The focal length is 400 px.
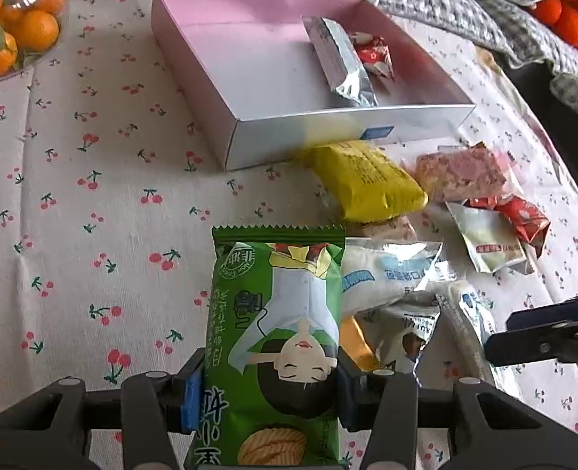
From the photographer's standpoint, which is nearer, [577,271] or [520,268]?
[520,268]

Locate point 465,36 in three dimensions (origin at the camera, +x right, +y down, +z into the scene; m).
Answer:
(0.286, -0.324, 0.539)

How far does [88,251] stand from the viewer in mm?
208

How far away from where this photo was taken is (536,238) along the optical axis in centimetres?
29.2

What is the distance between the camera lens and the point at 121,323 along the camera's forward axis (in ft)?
0.63

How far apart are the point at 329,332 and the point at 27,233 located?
0.19m

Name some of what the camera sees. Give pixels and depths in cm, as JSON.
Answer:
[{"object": "green snack packet", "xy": [277, 328], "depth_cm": 12.5}, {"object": "pink box", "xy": [250, 45], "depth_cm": 35.4}, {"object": "silver packet", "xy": [338, 61], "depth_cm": 32.8}, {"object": "red candy", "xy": [375, 56], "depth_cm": 36.3}]

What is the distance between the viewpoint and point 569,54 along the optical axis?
0.70 meters

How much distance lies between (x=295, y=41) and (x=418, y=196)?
24.1 cm

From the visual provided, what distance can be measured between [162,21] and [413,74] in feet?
0.86

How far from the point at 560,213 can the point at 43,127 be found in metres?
0.52

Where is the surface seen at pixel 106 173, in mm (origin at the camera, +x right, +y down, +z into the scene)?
(-118, -42, 239)

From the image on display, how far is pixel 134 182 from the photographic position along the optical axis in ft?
0.79

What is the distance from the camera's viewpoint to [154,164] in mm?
253

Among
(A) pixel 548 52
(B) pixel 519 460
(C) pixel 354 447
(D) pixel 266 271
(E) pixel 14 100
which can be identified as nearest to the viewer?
(B) pixel 519 460

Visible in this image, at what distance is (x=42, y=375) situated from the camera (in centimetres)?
16.4

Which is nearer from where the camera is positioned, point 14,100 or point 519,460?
point 519,460

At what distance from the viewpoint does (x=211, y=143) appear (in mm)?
268
